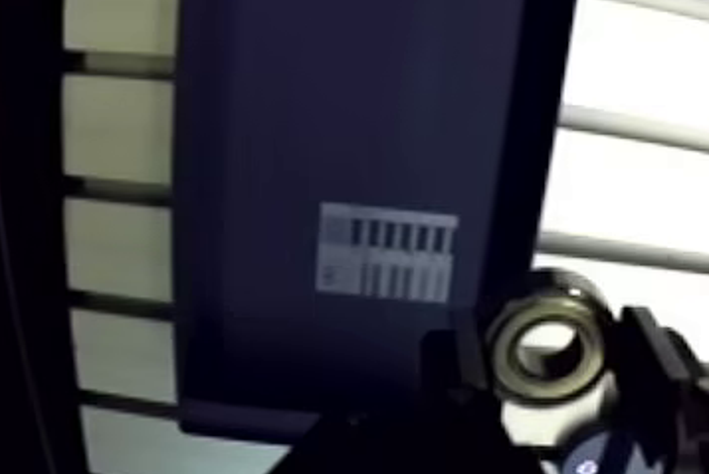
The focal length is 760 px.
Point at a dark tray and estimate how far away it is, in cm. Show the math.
Position in the image: (353, 100)
Opposite edges: (176, 150), (547, 174)
Size in pixels = √((547 - 176)² + (174 - 150)²) = 372 px
Real size ≈ 12.7 cm
Depth = focal length × real size / size in pixels = 760 × 12.7 / 372 = 25.9 cm
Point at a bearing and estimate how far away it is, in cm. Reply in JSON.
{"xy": [549, 340], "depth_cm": 18.3}
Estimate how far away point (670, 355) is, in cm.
14.9
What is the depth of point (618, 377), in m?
0.175
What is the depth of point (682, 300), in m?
0.301
